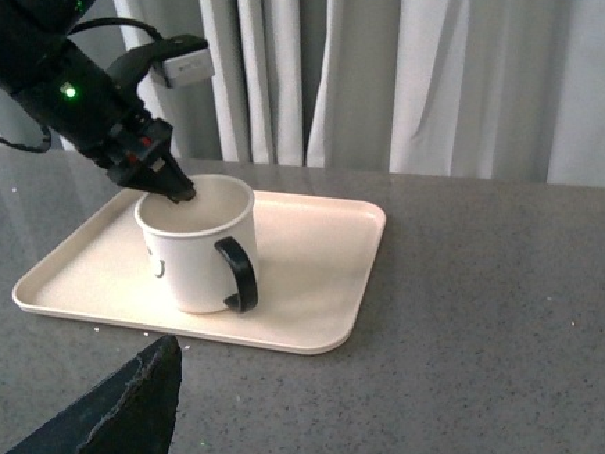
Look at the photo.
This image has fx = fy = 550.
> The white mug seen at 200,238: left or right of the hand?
left
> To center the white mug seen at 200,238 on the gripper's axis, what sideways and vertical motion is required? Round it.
left: 13 centimeters; down: 14 centimeters
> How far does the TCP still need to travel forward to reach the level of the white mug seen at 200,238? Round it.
approx. 28 centimeters
